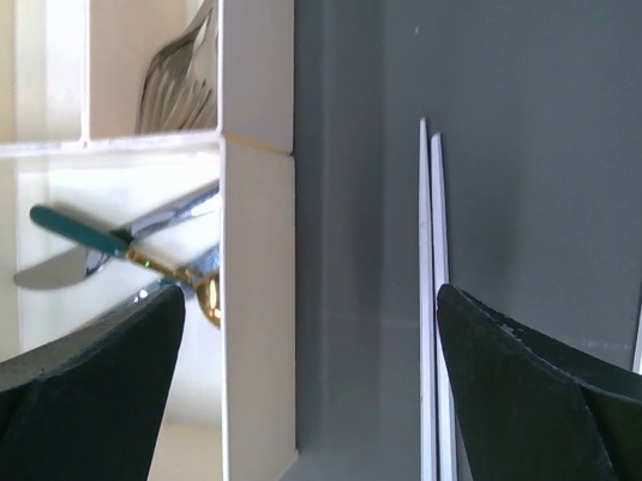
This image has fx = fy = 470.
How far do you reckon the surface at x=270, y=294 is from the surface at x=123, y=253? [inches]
4.3 in.
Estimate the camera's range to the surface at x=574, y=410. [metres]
0.072 m.
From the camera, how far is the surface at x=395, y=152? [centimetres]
23.2 cm.
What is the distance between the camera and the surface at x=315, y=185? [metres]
0.248 m.
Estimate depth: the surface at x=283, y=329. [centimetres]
23.9 cm.
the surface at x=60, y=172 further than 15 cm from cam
Yes.
